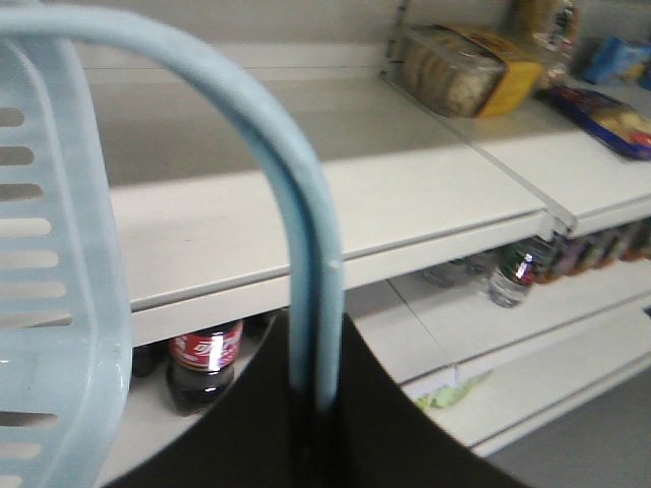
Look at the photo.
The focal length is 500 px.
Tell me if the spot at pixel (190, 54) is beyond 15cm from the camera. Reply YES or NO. NO.
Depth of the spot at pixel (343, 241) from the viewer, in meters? ~0.448m.
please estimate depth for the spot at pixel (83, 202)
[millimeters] ~243mm.
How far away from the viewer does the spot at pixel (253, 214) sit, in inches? ~18.0in.
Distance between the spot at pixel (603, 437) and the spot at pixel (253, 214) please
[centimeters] ~118.9cm.
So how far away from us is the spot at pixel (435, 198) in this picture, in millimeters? ~545mm.
